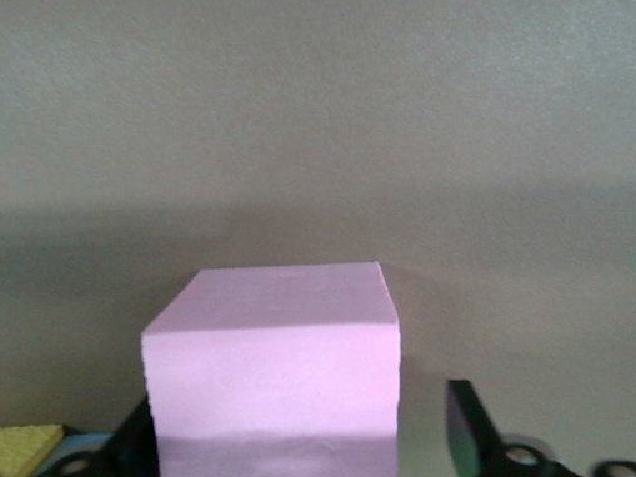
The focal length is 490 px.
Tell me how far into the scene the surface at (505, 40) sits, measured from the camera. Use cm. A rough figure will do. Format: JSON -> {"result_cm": 16}
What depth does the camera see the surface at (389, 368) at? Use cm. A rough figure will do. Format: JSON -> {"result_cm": 11}
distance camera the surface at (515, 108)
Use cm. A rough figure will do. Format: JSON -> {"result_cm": 16}
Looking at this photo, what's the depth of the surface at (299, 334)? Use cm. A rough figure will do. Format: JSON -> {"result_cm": 11}
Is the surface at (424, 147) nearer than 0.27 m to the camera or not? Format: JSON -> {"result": true}
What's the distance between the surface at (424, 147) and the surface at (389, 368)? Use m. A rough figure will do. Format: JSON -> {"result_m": 0.08}
